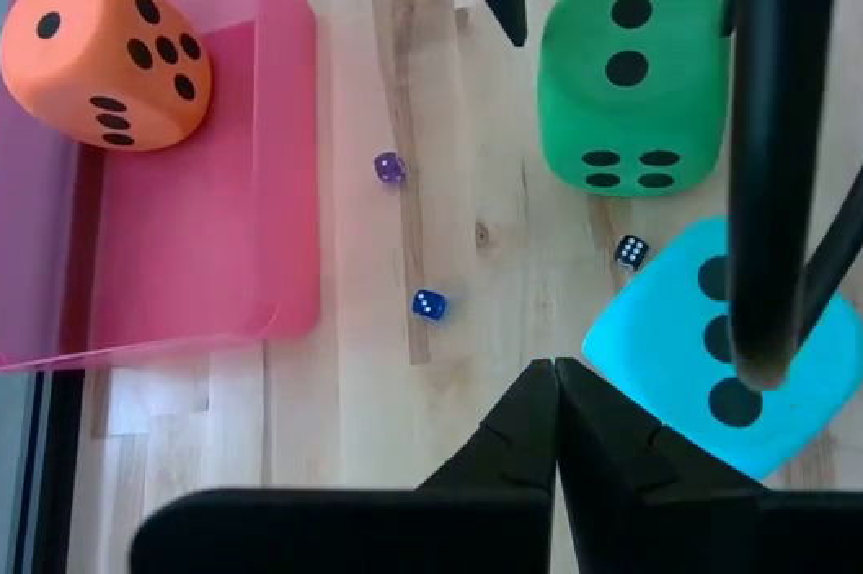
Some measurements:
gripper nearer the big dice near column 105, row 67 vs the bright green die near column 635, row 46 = bright green die
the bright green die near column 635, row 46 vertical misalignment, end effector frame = up 7.4 cm
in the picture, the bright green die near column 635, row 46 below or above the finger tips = above
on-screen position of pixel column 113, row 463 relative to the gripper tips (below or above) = below
